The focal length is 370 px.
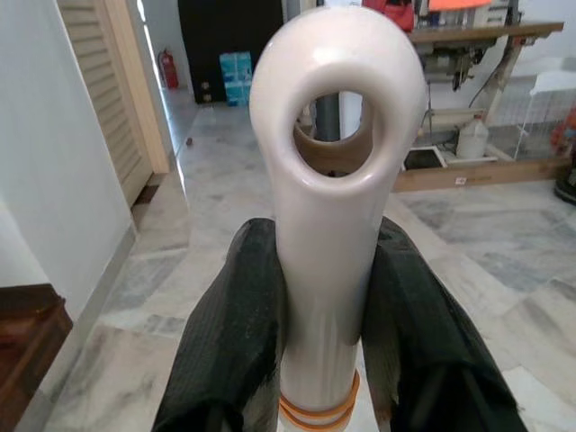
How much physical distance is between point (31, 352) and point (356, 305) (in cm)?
106.2

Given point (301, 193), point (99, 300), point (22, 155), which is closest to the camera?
point (301, 193)

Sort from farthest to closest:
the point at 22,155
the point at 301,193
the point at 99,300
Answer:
the point at 99,300, the point at 22,155, the point at 301,193

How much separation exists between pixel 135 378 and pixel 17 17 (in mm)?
991

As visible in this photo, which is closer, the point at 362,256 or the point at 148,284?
the point at 362,256

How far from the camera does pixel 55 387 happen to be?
938mm

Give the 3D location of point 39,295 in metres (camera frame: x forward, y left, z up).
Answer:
(0.974, 0.670, -0.213)

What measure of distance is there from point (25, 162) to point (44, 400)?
0.591m

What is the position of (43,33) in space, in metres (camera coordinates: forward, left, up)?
(1.049, 0.707, 0.522)

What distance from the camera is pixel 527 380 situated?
0.918 meters

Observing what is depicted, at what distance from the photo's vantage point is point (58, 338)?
3.210 ft

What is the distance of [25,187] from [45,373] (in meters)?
0.467

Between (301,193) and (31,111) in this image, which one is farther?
(31,111)

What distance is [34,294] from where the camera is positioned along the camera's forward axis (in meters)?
0.972

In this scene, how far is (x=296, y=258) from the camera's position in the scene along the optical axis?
0.232 ft

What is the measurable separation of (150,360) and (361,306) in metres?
1.101

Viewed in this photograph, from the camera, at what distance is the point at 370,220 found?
2.71 inches

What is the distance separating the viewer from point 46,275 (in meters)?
0.959

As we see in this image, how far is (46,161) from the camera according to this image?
1006 mm

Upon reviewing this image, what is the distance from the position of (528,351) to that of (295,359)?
3.788 feet

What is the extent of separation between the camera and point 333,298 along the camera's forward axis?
2.97 inches

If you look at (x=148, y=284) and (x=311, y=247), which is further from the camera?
(x=148, y=284)

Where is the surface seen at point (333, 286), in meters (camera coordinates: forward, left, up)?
(0.073, -0.009, -0.014)
